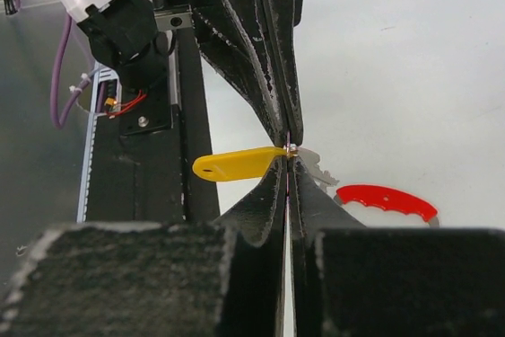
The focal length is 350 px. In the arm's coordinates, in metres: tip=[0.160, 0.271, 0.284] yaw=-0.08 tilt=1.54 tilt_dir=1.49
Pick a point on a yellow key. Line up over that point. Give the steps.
Yellow key: pixel (246, 164)
Spot straight below the gripper: (299, 296)
Offset right in the picture ≈ -0.019 m
Offset up in the picture ≈ 0.004 m
Picture right, in the arm's axes = (cos(yaw), sin(yaw)) = (cos(-0.08), sin(-0.08)) = (0.997, -0.080)
Picture up, in the arm's axes = (-sin(yaw), cos(yaw)) = (0.080, 0.997)
Move = offset right × picture right + offset up × picture up = -0.019 × (0.997, -0.080) + 0.004 × (0.080, 0.997) = (-0.019, 0.006) m
New position = tip + move = (0.160, 0.271) + (-0.019, 0.006) = (0.141, 0.277) m
Length of the move = √((-0.019)² + 0.006²) = 0.01992 m
Lined up before moving (within 0.02 m)? 0.01992 < 0.02, so yes
